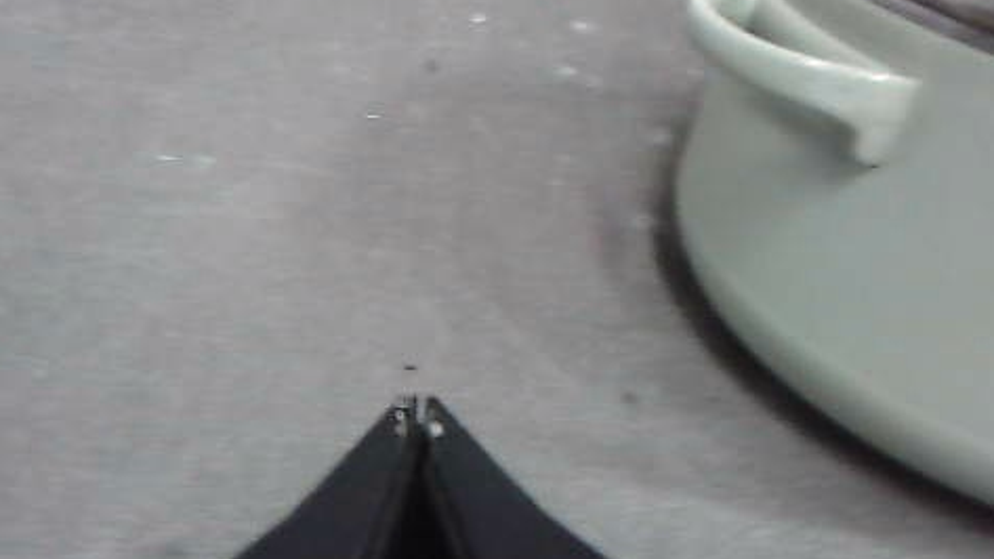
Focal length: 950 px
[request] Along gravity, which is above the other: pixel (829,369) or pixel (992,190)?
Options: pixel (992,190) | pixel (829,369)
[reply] pixel (992,190)
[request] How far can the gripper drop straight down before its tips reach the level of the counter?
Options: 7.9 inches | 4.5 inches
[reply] 4.5 inches
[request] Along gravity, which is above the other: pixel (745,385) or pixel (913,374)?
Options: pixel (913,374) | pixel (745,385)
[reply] pixel (913,374)
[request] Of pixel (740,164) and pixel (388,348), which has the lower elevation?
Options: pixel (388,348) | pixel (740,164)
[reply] pixel (388,348)
